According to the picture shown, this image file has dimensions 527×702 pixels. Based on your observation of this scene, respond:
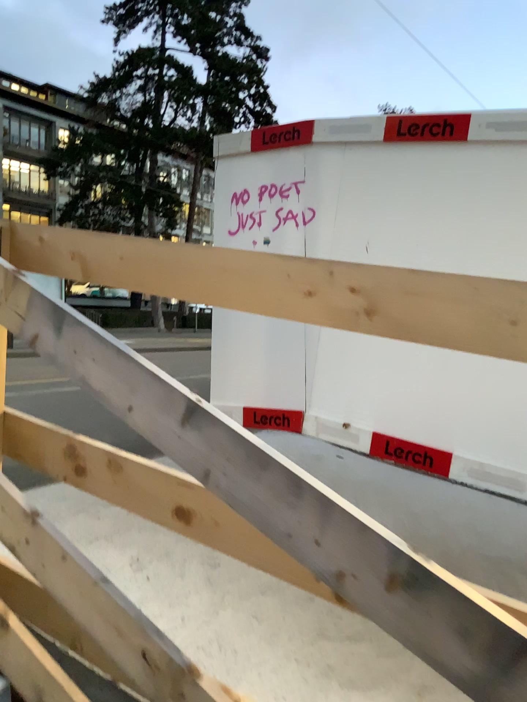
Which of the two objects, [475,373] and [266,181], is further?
[266,181]

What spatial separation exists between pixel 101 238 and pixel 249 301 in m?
0.44

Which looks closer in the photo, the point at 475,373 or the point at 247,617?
the point at 247,617

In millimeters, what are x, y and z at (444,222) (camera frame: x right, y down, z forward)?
(1072, -714, 3432)

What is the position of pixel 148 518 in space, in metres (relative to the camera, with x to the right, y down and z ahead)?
(-0.27, 0.42, 1.39)

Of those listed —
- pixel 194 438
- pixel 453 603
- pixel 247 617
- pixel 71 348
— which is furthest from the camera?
pixel 247 617

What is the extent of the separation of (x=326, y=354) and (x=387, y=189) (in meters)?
1.13

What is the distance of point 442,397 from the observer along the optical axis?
3486 millimetres

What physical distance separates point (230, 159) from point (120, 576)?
3143 millimetres

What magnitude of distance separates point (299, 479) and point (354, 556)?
5.7 inches

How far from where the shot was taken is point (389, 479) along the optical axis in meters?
3.30

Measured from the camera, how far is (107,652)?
3.90 feet

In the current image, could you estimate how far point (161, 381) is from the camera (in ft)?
3.59

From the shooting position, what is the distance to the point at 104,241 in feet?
4.58

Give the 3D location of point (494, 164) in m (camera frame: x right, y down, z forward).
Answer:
(1.29, -1.00, 3.25)

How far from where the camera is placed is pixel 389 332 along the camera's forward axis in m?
1.05

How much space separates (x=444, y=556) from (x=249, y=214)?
270 cm

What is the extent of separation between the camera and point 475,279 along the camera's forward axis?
937 millimetres

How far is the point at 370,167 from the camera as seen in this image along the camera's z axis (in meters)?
3.67

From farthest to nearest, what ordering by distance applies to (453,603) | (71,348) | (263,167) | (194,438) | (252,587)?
(263,167) > (252,587) > (71,348) > (194,438) > (453,603)

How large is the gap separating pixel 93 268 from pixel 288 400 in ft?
9.07

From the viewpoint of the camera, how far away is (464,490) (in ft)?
11.0

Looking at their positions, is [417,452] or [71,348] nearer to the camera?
[71,348]
